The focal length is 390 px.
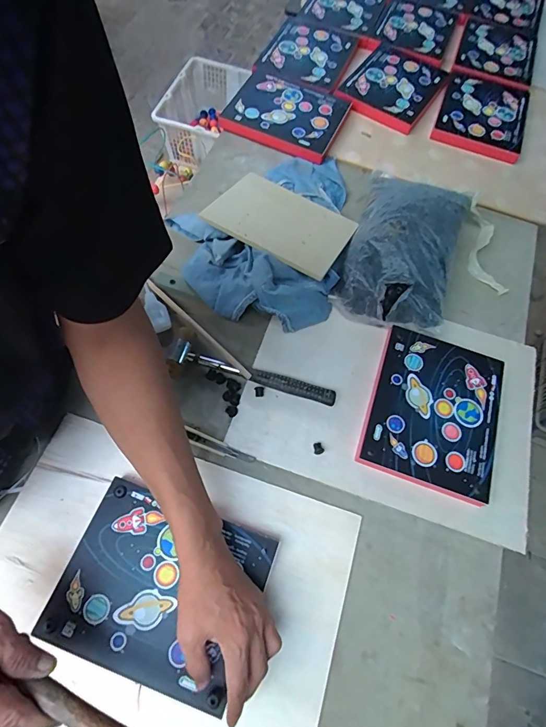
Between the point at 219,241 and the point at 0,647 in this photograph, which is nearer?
the point at 0,647

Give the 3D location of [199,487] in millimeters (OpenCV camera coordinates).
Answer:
(-75, 128, 402)

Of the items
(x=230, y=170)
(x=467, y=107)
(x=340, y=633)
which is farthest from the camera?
(x=467, y=107)

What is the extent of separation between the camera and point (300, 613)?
431mm

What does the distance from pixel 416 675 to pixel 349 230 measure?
591 millimetres

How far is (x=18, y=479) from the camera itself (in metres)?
0.48

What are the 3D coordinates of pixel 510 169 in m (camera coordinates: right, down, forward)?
(0.433, -0.354, 0.717)

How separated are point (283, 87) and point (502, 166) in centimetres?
44.3

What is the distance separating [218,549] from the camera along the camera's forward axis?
0.39 m

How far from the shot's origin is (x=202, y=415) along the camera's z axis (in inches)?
20.64

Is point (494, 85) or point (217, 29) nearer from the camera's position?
point (494, 85)

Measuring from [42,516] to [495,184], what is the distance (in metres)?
0.85

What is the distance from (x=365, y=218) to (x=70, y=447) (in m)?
0.54

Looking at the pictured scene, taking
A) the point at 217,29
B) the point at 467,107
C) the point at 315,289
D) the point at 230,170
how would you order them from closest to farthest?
1. the point at 315,289
2. the point at 230,170
3. the point at 467,107
4. the point at 217,29

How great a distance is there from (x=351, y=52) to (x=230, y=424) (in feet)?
2.80

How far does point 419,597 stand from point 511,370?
1.104 ft

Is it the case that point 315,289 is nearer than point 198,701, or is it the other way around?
point 198,701

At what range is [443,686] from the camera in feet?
1.38

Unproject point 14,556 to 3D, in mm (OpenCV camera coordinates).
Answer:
(-289, 215, 438)

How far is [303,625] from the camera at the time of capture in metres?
0.42

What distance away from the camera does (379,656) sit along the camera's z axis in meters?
0.43

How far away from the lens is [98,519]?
0.44 metres

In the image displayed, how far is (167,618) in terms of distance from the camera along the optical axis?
1.347ft
